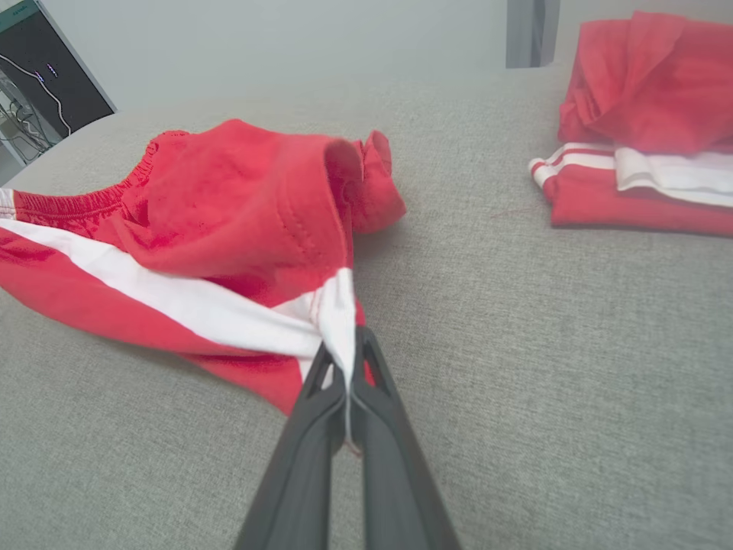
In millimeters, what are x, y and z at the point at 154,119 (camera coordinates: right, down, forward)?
(-276, -203, 475)

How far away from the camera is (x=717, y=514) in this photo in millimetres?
116

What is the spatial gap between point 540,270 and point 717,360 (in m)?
0.070

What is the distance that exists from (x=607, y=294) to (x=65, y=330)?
30.6 centimetres

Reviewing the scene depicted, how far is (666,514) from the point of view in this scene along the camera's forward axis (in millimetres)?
119

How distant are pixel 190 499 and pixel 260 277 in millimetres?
100

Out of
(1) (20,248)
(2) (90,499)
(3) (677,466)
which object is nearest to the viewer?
(3) (677,466)

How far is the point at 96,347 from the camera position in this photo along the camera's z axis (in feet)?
0.710

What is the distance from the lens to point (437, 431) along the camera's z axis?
0.148m

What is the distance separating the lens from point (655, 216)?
0.178 m

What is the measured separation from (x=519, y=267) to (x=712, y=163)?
10.3 centimetres

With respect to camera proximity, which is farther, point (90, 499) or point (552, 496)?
point (90, 499)

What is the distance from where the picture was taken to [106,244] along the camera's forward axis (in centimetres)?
19.7

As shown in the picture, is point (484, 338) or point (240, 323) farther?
point (484, 338)

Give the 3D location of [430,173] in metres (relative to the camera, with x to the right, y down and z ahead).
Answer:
(0.041, -0.065, 0.247)

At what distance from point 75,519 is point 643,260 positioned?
282 millimetres

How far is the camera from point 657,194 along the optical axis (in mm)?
176

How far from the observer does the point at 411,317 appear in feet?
0.585

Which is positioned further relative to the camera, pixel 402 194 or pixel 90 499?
pixel 402 194

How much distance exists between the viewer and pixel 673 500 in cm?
12.1

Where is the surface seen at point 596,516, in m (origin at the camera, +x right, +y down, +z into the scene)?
(0.073, 0.077, 0.123)

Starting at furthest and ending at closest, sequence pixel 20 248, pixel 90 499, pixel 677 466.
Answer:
pixel 20 248 > pixel 90 499 > pixel 677 466
